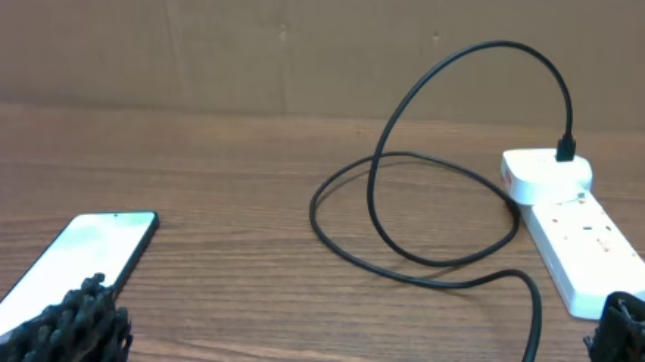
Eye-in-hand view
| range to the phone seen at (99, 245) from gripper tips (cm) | 36 |
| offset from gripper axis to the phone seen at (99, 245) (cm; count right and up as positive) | [-22, -17] |
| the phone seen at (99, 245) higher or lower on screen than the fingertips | higher |
